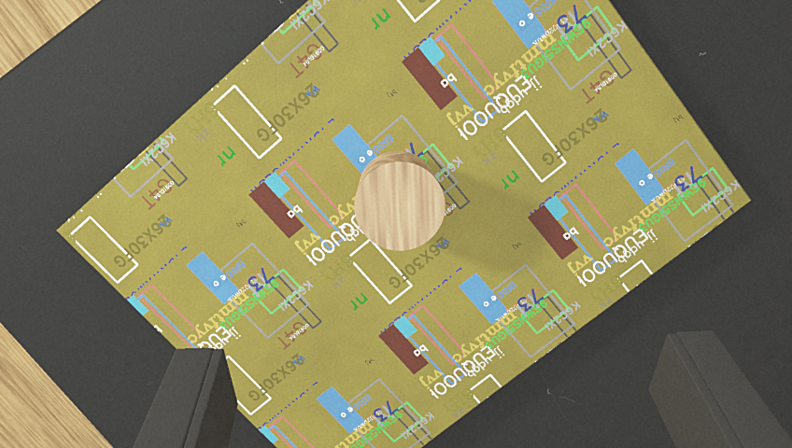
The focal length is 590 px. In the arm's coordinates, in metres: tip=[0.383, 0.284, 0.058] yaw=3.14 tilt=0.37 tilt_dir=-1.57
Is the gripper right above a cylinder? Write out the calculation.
Cylinder: at (399, 202)
Going straight down, the gripper lands at: (412, 212)
Gap right in the image ≈ -0.005 m
Gap up in the image ≈ 0.005 m
Image right, in the arm's axes = (cos(yaw), sin(yaw)) = (cos(3.14), sin(3.14)) = (-1.000, 0.002)
Image up, in the arm's axes = (-sin(yaw), cos(yaw)) = (-0.002, -1.000)
Move = gap right × image right + gap up × image up = -0.005 × (-1.000, 0.002) + 0.005 × (-0.002, -1.000) = (0.005, -0.005) m
Target = tip + move = (0.383, 0.284) + (0.005, -0.005) = (0.388, 0.279) m
Length of the move = √(0.005² + (-0.005)²) = 0.007 m
Lined up (within 0.02 m)? 0.007 < 0.02, so yes
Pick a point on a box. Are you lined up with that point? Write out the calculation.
Box: at (510, 253)
Going straight down, the gripper lands at: (412, 212)
Gap right in the image ≈ 0.048 m
Gap up in the image ≈ -0.030 m
Image right, in the arm's axes = (cos(yaw), sin(yaw)) = (cos(3.14), sin(3.14)) = (-1.000, 0.002)
Image up, in the arm's axes = (-sin(yaw), cos(yaw)) = (-0.002, -1.000)
Move = gap right × image right + gap up × image up = 0.048 × (-1.000, 0.002) + (-0.030) × (-0.002, -1.000) = (-0.048, 0.030) m
Target = tip + move = (0.383, 0.284) + (-0.048, 0.030) = (0.335, 0.314) m
Length of the move = √((-0.048)² + 0.030²) = 0.057 m
Lined up (within 0.02 m)? 0.057 ≥ 0.02, so no
